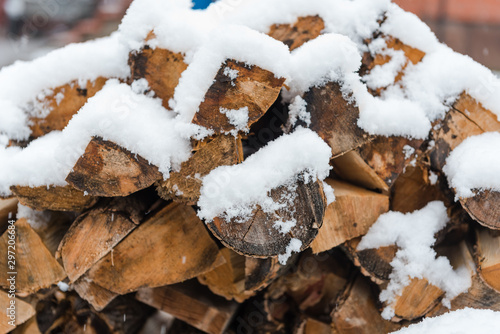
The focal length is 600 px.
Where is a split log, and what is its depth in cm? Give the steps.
Location: (159, 253)
Edge pixels: (90, 279), (208, 233)
Apparent size = sqrt((208 - 90)**2 + (279 - 233)**2) = 127 px
Real size ~ 15.0 cm
Depth = focal length * real size / apparent size = 600 * 15.0 / 127 = 70.9 cm
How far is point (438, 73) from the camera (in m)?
0.74
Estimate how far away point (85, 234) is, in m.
0.68
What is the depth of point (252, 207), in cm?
61.9
